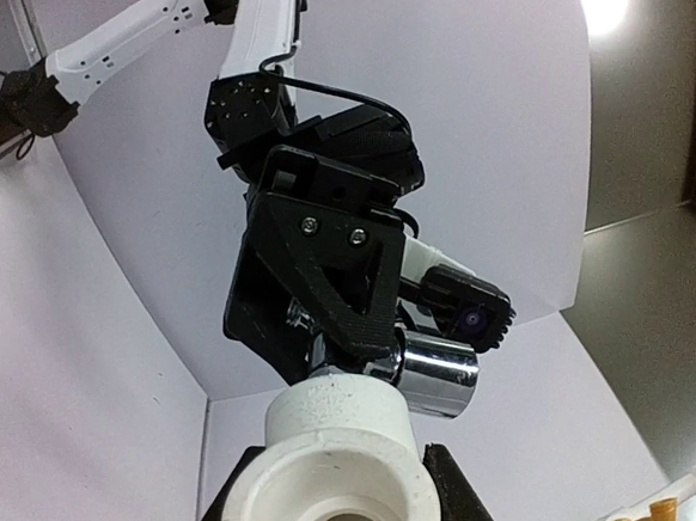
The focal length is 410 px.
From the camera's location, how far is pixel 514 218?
80.3 cm

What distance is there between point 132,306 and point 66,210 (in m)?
0.233

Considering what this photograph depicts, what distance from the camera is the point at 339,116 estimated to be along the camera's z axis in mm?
275

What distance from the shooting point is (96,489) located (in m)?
0.447

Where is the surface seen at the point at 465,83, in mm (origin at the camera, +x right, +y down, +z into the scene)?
(199, -298, 631)

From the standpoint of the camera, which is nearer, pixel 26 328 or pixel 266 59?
pixel 266 59

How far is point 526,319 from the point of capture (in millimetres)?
983

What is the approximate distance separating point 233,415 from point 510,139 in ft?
2.860

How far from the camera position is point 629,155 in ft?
3.820

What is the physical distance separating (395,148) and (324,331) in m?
0.161

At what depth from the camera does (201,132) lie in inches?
24.45

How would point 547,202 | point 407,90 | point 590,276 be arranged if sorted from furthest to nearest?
point 590,276
point 547,202
point 407,90

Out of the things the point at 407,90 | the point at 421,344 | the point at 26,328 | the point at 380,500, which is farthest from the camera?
the point at 407,90

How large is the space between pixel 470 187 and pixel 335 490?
0.738m

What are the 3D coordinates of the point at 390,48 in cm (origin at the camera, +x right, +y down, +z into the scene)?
(6.7, -33.2, 58.4)

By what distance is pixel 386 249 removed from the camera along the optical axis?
164mm

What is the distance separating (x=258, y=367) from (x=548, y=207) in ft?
2.430

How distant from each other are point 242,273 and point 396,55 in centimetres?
54.5

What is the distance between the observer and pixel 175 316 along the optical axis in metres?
0.810

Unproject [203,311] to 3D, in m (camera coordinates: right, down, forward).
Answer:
(-0.300, 0.106, 0.819)

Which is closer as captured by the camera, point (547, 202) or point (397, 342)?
point (397, 342)

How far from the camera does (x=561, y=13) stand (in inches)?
22.38
